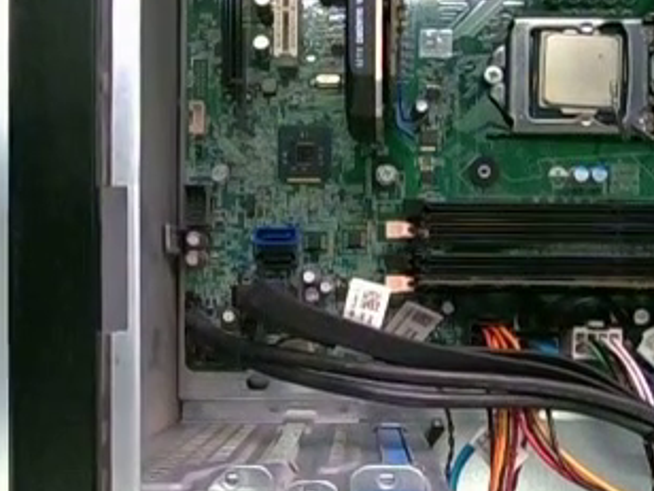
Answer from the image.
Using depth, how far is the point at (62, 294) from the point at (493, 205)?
Roughly 8 inches.

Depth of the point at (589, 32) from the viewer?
Roughly 13 inches.

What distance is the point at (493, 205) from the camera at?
Roughly 13 inches.

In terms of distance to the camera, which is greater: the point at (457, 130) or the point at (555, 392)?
The point at (457, 130).

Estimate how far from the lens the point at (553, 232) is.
Roughly 13 inches.

